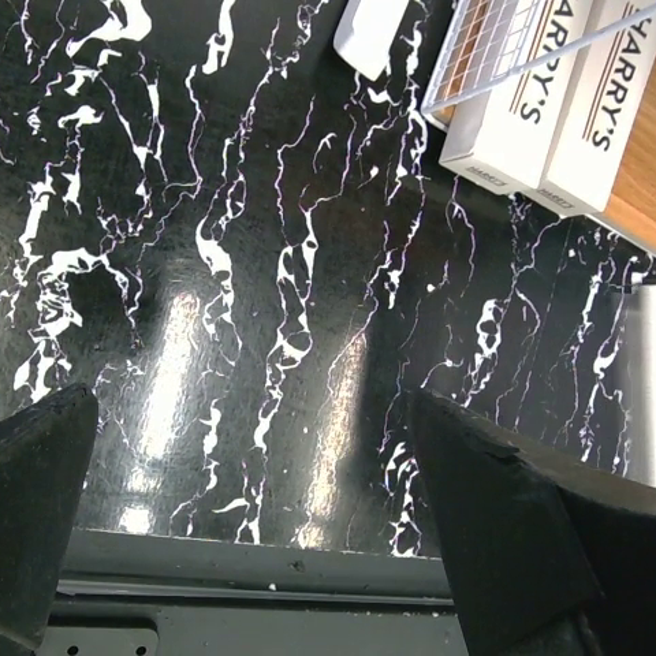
1. The box at pixel <611, 69> closer than 78 cm to the fingertips? Answer in JSON.
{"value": true}
